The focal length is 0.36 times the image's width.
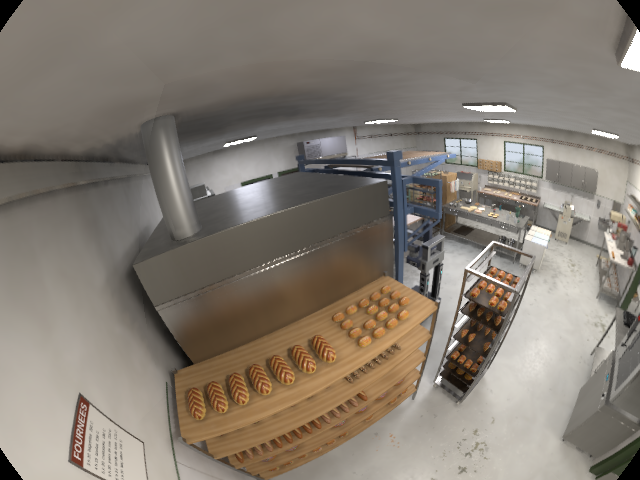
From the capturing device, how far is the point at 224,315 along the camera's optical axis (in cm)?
133.3

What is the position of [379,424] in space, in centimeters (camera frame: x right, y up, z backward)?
(66.6, -206.5, -193.5)

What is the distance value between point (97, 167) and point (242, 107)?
1.169m

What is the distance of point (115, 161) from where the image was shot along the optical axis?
1.479 metres

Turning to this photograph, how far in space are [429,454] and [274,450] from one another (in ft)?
5.341

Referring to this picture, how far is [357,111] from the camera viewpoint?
9.399ft

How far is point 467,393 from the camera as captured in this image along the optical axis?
167.7 centimetres

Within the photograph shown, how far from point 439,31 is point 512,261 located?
542.9cm

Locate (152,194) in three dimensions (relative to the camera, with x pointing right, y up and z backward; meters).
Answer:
(-2.566, 0.697, -2.829)

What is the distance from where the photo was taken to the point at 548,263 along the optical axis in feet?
11.338

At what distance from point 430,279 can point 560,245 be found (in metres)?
4.475

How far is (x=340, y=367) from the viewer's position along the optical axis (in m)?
1.194

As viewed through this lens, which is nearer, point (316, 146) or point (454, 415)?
point (454, 415)

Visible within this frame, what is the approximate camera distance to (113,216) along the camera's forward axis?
1.321 metres

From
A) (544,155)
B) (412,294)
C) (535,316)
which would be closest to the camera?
(412,294)

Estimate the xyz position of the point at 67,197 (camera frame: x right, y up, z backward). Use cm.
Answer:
(-139.0, 23.4, -69.5)

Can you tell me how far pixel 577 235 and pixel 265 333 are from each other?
326.20 inches

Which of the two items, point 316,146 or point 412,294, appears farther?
point 316,146

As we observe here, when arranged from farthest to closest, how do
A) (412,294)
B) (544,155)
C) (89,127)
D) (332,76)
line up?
(544,155), (412,294), (332,76), (89,127)

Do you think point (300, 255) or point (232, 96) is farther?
point (300, 255)

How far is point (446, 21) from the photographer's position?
396mm

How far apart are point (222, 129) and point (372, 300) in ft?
7.453

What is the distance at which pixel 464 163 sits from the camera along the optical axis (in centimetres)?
679.9
